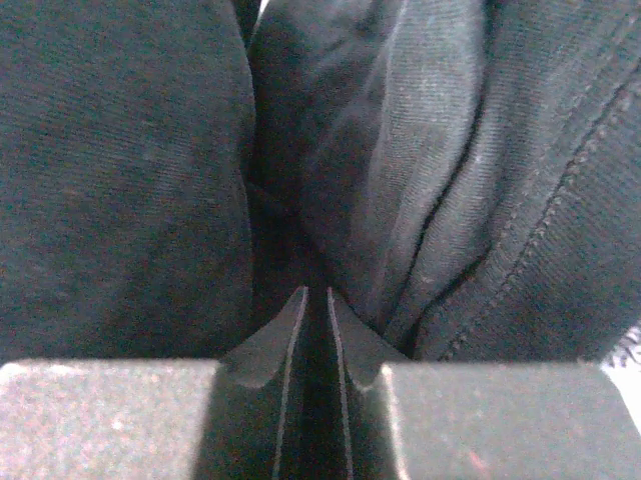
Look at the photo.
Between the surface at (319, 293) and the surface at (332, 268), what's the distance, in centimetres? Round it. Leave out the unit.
1

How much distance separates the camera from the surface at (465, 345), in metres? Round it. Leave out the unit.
0.10

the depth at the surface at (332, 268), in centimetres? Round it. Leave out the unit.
14

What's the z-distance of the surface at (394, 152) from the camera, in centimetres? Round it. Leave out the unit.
11

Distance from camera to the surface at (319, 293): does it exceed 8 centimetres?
yes

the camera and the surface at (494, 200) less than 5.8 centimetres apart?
no

